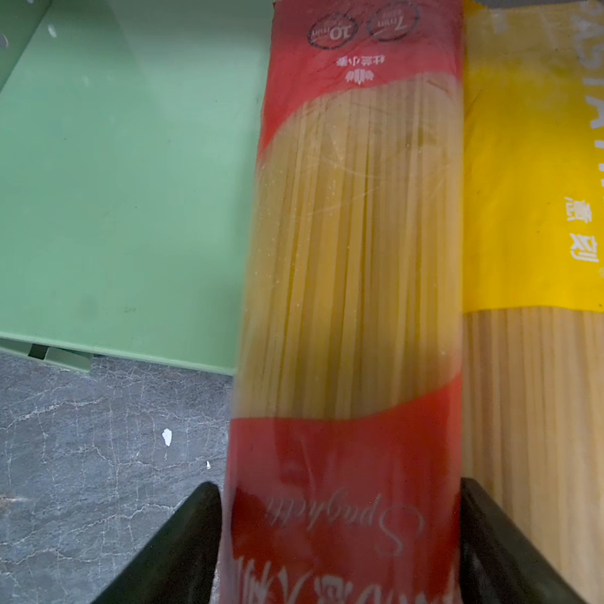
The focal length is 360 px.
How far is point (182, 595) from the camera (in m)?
0.077
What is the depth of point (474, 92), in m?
0.141
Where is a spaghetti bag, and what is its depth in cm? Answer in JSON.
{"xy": [338, 552], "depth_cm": 8.0}
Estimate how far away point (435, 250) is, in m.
0.109
